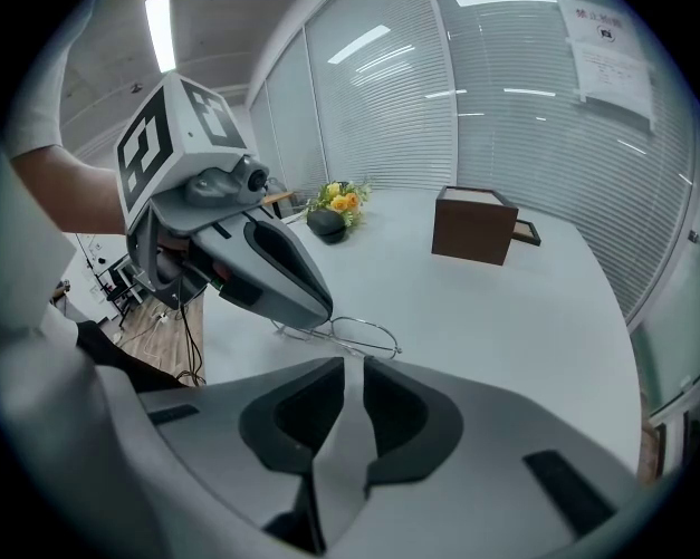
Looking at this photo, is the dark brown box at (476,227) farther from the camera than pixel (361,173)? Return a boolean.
False
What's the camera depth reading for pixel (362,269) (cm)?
27.9 centimeters
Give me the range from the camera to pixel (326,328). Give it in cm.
19.1 centimeters
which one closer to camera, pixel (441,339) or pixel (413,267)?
Pixel (441,339)
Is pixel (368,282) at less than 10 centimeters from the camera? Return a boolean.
False
